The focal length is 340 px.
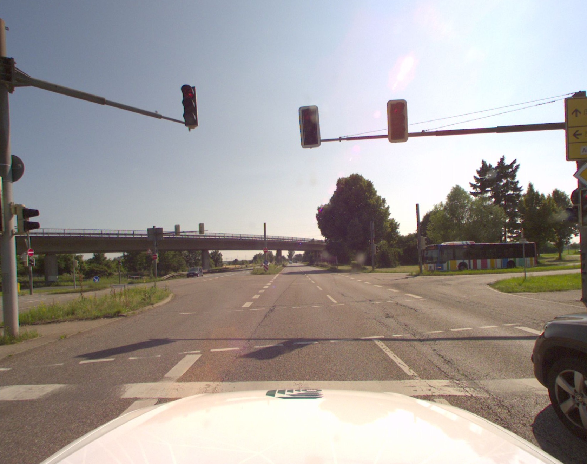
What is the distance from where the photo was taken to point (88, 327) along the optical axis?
8.23 meters

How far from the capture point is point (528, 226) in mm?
50969

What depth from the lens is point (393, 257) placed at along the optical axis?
64.8 meters

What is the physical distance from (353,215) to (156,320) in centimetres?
4546

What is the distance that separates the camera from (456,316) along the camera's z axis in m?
8.67

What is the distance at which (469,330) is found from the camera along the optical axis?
277 inches

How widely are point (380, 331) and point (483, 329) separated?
211 cm

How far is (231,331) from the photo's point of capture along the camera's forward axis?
7.38 m

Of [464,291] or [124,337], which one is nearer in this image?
[124,337]

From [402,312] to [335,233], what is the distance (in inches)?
1844

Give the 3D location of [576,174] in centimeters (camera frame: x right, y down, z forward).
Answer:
(918, -183, 1136)

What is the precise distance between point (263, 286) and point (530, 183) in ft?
171

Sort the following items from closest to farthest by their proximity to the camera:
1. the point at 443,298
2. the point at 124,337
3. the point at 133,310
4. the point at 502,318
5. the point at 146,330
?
1. the point at 124,337
2. the point at 146,330
3. the point at 502,318
4. the point at 133,310
5. the point at 443,298

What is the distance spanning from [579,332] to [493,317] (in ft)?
21.1

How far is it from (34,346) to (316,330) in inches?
220

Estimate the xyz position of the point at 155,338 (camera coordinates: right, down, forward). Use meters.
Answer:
(-2.85, 2.17, 6.83)

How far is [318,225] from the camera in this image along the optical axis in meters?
56.3

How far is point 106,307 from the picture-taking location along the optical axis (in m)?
10.2

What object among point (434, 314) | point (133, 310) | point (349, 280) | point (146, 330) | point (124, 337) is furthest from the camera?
point (349, 280)

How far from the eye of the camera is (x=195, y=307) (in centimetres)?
1163

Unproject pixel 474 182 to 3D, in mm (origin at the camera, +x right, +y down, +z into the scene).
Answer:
(32276, -8529, 62221)

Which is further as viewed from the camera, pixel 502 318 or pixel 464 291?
pixel 464 291

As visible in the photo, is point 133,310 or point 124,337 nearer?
point 124,337
